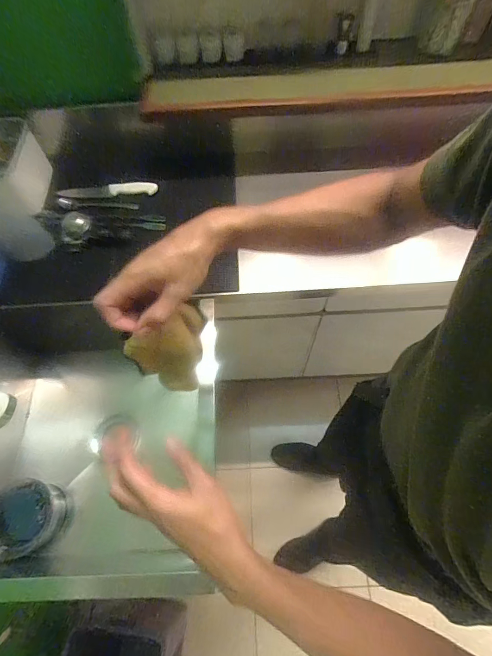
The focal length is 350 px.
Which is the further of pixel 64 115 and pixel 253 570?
pixel 64 115

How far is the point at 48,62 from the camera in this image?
79.0 cm

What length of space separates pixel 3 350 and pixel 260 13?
1.02 m

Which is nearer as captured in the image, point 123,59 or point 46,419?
point 123,59

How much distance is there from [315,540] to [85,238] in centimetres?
127.6

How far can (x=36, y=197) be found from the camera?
852 mm

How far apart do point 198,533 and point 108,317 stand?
0.758ft

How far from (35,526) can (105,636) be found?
0.61 meters

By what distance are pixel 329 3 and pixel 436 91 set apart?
288 millimetres

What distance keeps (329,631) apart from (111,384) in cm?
97.1

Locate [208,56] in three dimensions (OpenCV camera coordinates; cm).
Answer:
(-8.7, -63.3, 81.1)

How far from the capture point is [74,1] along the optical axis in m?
0.70

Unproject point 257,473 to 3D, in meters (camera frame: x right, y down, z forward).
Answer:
(0.046, 0.591, 1.415)

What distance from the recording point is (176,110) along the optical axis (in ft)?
2.48

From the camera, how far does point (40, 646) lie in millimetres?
957

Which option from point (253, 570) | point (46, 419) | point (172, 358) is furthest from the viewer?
point (46, 419)

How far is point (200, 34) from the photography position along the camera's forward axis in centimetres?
77.3

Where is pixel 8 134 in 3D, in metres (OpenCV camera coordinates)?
(-0.554, -0.452, 0.811)

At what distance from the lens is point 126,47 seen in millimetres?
767

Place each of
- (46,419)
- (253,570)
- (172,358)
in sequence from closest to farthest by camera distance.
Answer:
(253,570), (172,358), (46,419)

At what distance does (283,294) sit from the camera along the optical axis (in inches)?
30.76

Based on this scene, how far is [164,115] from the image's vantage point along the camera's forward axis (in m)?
0.78

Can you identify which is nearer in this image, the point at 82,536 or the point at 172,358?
the point at 172,358
